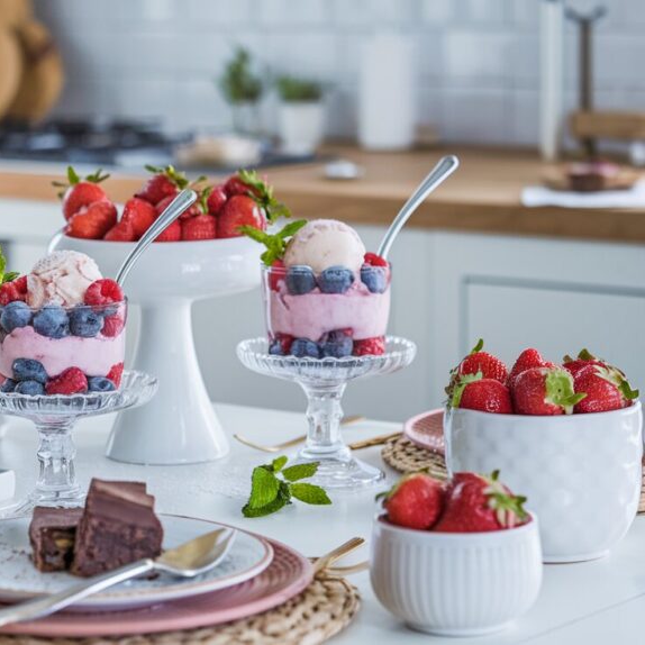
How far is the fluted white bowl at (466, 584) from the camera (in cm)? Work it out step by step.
Edges: (369, 577), (543, 577)
Physical size across the line of sight ≈ 10.1 cm
Size in the image = 543 − 369 = 174 px
Focal length ≈ 2750 px
Distance = focal length × physical size / size in the image = 2750 × 10.1 / 174 = 159.6 cm
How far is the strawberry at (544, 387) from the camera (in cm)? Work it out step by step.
Edges: (512, 394), (585, 394)
Physical size across the line of sight ≈ 4.7 cm
Size in the image = 585 − 512 = 73 px
Distance = focal length × physical size / size in the image = 2750 × 4.7 / 73 = 177.1 cm
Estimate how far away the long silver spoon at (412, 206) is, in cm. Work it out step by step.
Edges: (454, 155), (377, 255)
Physical size across the line of sight ≈ 9.3 cm
Size in the image = √((454 − 377)² + (255 − 155)²) = 126 px
Distance = focal length × physical size / size in the image = 2750 × 9.3 / 126 = 203.0 cm
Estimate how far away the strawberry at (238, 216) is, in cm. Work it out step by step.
Edges: (216, 220), (266, 220)
Physical size across the line of sight ≈ 3.7 cm
Size in the image = 266 − 216 = 50 px
Distance = focal length × physical size / size in the image = 2750 × 3.7 / 50 = 203.5 cm
